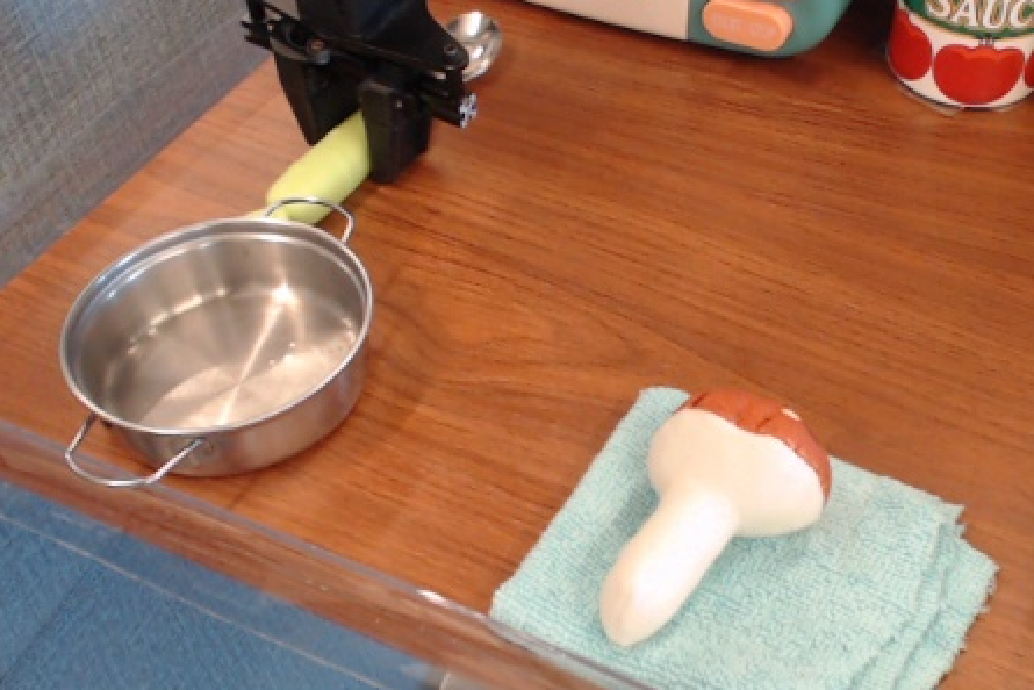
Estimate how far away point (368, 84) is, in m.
0.530
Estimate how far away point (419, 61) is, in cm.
50.2
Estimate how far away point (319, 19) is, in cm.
50.8
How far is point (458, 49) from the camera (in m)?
0.502
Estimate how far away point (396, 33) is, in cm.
50.9
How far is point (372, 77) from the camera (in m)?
0.526
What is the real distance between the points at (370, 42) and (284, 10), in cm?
3.9
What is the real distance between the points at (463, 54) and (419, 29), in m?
0.023
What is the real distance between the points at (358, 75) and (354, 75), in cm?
0.3
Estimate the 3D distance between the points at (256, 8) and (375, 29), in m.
0.059
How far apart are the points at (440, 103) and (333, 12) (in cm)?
4.9
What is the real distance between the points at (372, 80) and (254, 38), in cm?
5.8
